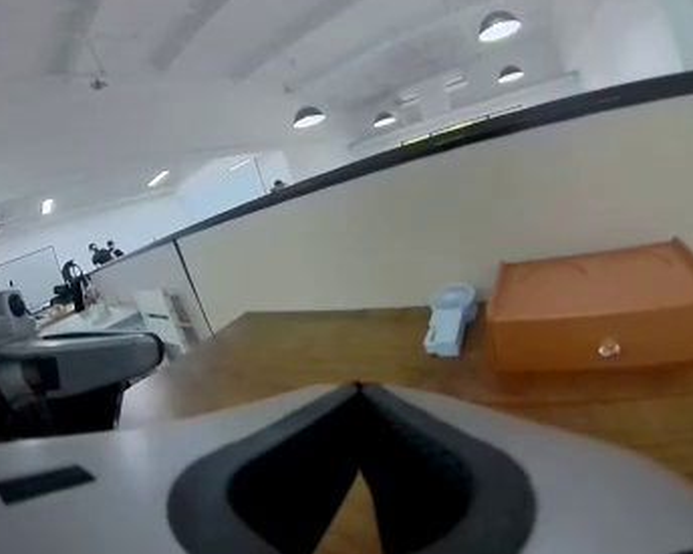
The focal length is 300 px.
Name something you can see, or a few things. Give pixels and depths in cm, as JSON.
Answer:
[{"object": "fan", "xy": [448, 319], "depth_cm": 41.6}, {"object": "orange box", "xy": [605, 307], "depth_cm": 24.1}]

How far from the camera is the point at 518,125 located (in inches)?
13.68

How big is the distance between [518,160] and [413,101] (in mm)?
5567

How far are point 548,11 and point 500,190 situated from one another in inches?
199.47

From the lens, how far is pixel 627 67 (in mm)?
2020

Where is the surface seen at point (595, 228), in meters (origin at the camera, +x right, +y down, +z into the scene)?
(0.342, -0.058, 0.340)

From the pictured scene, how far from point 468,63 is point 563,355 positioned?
568.7 cm

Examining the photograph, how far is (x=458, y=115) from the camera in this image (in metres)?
4.678

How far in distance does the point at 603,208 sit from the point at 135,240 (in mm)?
6328

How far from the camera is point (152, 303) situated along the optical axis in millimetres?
1157

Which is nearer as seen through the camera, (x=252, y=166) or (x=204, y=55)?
(x=204, y=55)

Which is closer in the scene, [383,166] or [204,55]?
[383,166]

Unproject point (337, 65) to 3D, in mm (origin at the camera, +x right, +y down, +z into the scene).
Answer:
(-193, -3452, 4281)

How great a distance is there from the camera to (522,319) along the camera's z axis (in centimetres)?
28.7

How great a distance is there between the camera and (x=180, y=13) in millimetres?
2497

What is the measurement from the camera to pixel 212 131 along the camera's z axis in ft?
14.933

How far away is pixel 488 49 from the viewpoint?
387.9 centimetres

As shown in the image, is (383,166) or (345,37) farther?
(345,37)
